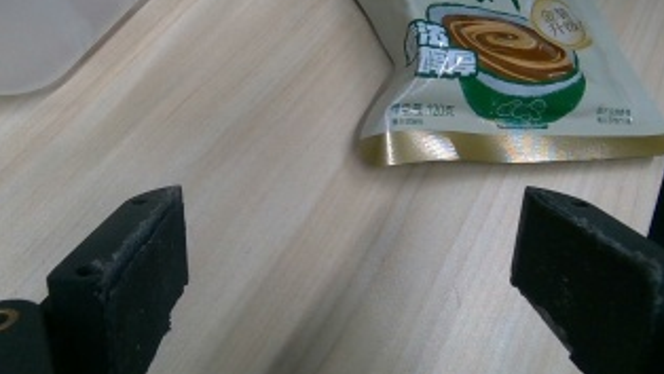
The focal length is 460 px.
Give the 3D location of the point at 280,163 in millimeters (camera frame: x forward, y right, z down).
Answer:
(156, -18, -8)

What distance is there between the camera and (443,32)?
0.16 m

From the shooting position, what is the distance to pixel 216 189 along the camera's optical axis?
0.487 feet

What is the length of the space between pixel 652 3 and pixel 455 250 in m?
0.17

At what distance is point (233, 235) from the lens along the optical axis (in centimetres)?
14.4

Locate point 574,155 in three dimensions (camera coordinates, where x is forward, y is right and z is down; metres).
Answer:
(0.169, 0.087, -0.011)

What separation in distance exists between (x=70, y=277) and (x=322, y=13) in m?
0.15

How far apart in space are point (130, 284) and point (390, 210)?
0.10 metres

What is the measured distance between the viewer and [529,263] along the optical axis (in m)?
0.09

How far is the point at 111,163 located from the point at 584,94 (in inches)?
6.74

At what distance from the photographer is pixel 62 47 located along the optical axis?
5.49 inches

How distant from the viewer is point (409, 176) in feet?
0.53

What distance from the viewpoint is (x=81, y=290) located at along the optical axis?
6.2 centimetres

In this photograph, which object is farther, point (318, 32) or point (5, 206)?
point (318, 32)

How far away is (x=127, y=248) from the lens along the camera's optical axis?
0.234 feet

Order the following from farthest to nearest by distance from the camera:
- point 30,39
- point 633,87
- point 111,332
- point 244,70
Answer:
1. point 633,87
2. point 244,70
3. point 30,39
4. point 111,332

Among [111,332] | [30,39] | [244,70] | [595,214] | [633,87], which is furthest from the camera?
[633,87]

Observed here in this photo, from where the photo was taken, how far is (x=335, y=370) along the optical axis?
0.13 metres

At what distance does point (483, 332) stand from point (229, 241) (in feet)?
0.28

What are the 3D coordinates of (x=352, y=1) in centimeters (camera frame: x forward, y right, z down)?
(19.0, 0.8, -7.7)

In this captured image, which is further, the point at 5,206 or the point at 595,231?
the point at 5,206

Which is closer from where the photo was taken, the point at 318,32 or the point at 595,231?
the point at 595,231

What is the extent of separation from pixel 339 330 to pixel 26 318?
9.3cm
